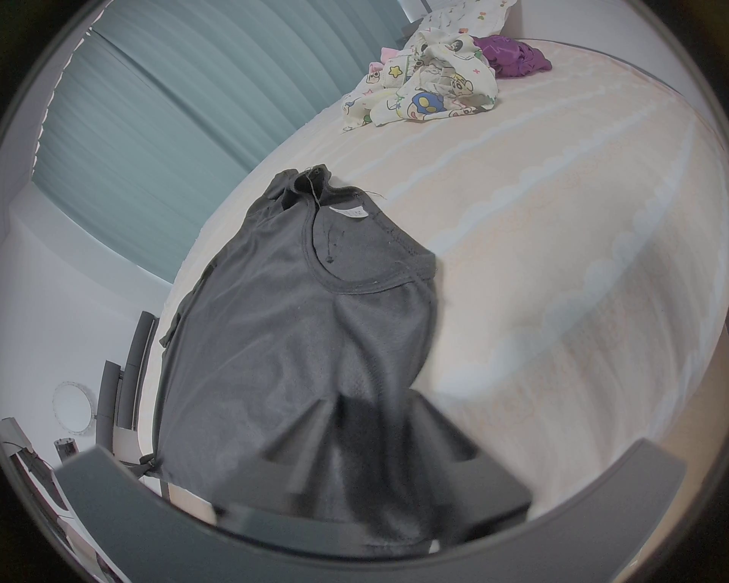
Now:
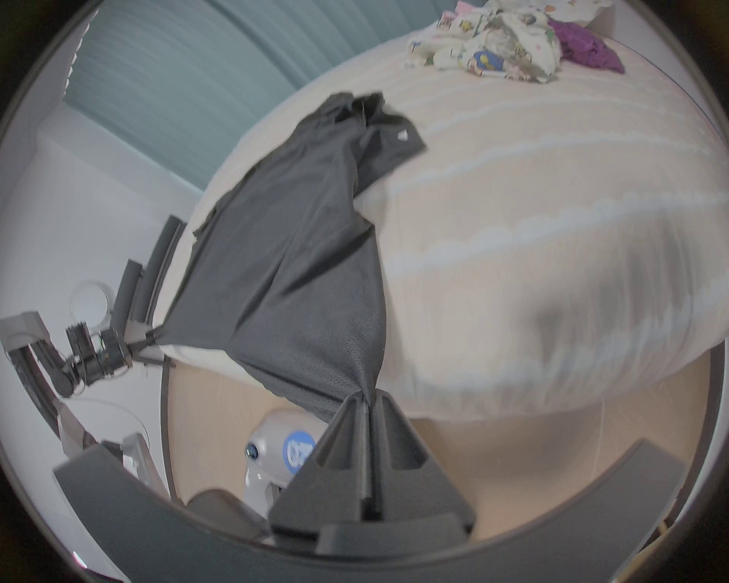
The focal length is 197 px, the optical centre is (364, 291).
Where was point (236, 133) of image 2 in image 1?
[198, 221]
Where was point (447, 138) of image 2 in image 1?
[411, 204]
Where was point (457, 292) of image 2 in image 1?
[489, 427]
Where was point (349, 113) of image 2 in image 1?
[295, 194]
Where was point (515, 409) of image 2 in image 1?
moved
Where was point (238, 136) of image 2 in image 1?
[200, 224]
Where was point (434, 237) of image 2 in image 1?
[438, 355]
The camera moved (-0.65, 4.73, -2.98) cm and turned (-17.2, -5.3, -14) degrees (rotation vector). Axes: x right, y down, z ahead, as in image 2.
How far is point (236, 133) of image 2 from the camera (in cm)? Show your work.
Same point in image 1: (198, 221)
Lens distortion: too large to triangulate
Depth ≈ 129.0 cm
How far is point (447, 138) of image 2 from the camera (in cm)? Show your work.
Same point in image 1: (411, 204)
Lens distortion: too large to triangulate
Depth ≈ 14.6 cm
